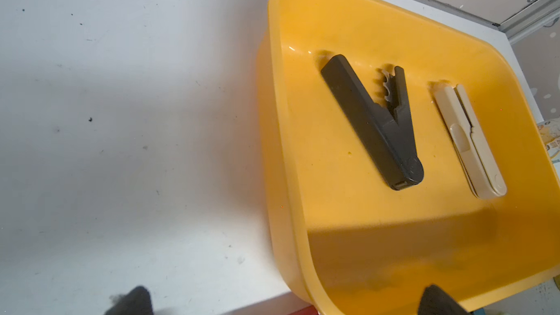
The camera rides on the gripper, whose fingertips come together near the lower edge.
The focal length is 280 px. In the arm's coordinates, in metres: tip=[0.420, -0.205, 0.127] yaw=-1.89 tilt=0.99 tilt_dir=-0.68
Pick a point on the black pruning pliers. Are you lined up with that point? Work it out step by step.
Black pruning pliers: at (382, 126)
Spot straight below the gripper: (208, 288)
Gap right in the picture ≈ 0.144 m
Gap up in the picture ≈ 0.129 m
Picture right, in the arm's axes = (cos(yaw), sin(yaw)) = (cos(-1.89), sin(-1.89)) = (-0.314, -0.949)
Picture up, in the arm's axes = (-sin(yaw), cos(yaw)) = (0.949, -0.314)
Move = gap right × picture right + gap up × picture up = 0.144 × (-0.314, -0.949) + 0.129 × (0.949, -0.314) = (0.077, -0.177) m
Goal = tip + move = (0.420, -0.205) + (0.077, -0.177) = (0.497, -0.382) m
Distance to move = √(0.077² + (-0.177)²) = 0.193 m
Lined up (within 0.02 m)? 0.193 ≥ 0.02, so no
